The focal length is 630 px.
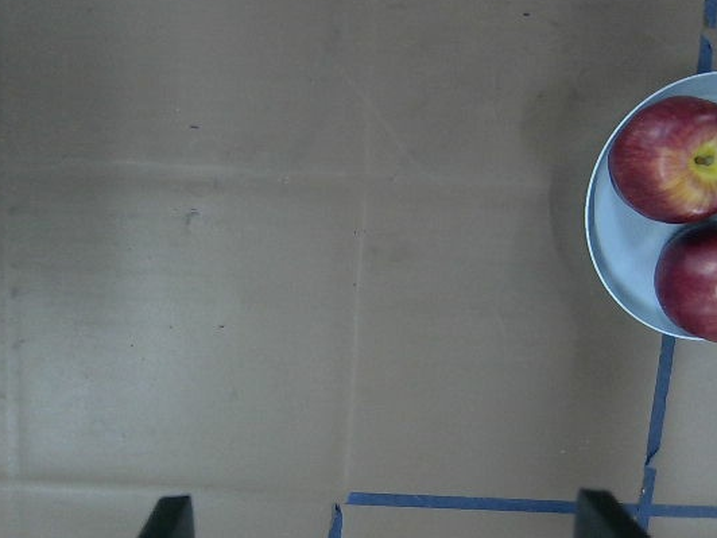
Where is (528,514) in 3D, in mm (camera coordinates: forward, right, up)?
(483, 131, -189)

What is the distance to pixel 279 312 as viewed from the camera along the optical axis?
0.449m

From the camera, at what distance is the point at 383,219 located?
44.5 centimetres

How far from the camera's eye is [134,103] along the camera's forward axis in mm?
424

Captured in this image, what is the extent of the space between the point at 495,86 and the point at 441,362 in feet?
0.649

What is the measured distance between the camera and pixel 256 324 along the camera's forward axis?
0.449 m

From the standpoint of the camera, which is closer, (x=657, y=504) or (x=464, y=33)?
(x=464, y=33)

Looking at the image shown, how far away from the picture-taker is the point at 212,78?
0.425 metres

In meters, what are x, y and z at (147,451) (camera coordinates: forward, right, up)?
(0.456, -0.157, -0.135)

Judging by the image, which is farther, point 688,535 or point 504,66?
point 688,535

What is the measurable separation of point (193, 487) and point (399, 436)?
0.160 metres

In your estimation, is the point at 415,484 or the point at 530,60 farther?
the point at 415,484

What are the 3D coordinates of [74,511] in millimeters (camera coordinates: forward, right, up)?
(458, -213, -183)

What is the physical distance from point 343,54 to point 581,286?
9.30 inches

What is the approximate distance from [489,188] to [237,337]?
20.9 cm

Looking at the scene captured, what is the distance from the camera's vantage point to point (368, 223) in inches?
17.52

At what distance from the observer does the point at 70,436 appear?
0.450 meters

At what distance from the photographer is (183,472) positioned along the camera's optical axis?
460 mm

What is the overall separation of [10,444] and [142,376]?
111mm

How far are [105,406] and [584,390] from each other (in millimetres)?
354

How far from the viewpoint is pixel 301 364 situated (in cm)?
45.5
